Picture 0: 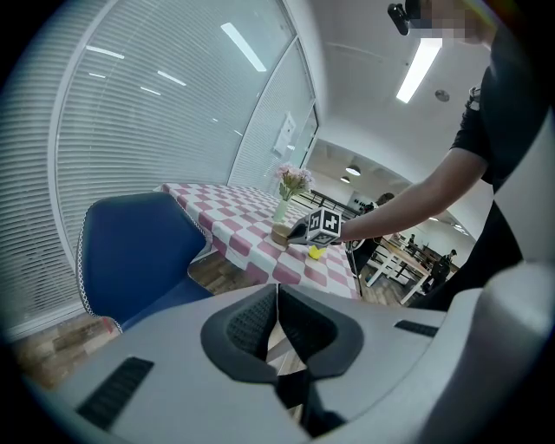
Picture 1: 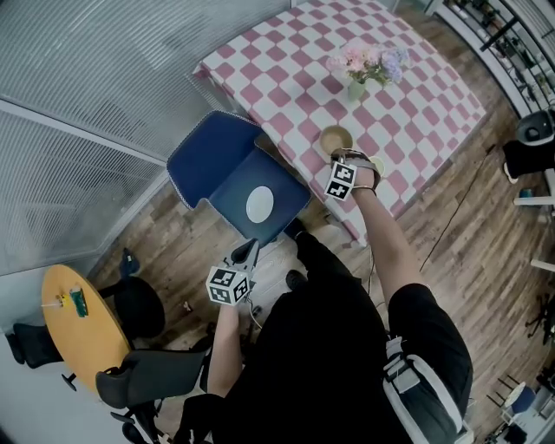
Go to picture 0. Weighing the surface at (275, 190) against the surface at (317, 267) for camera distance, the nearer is the surface at (317, 267).
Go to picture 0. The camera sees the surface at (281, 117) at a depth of 49.7 in.
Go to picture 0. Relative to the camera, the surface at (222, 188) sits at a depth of 37.0 in.
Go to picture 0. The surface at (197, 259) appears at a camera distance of 45.7 in.
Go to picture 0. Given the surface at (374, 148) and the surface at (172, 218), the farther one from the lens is the surface at (374, 148).
